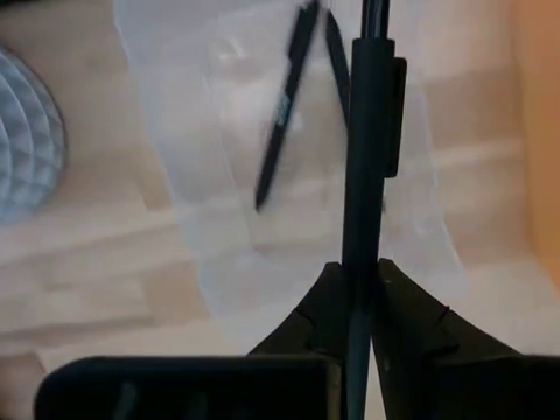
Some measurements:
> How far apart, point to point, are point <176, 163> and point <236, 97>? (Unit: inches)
2.5 inches
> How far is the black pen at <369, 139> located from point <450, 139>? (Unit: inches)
7.6 inches
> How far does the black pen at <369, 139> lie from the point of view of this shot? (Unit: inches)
3.5 inches
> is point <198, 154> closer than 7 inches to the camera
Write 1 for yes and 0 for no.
0
